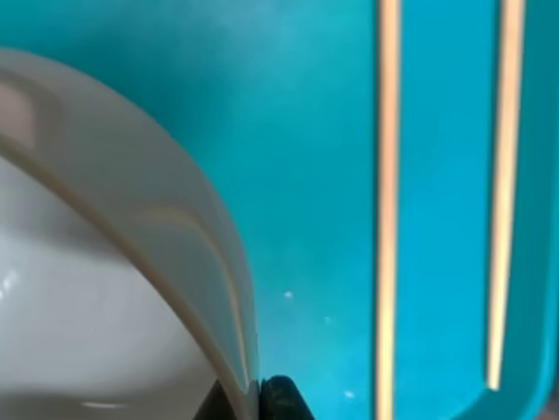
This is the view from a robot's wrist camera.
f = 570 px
How far does the point at (169, 40) lie from the point of view of this shot in millimeters?
189
please estimate depth for the point at (469, 58)
(Unit: millimeters)
206
How long would a straight line from the point at (169, 40) to the point at (474, 204) be in millimeters?
129
Which is nearer in depth, the point at (450, 333) or the point at (209, 81)?
point at (209, 81)
How far is the point at (396, 20) from where the picture was taken in millimeters?
195
Camera distance of the point at (474, 204) in millimeters?
221
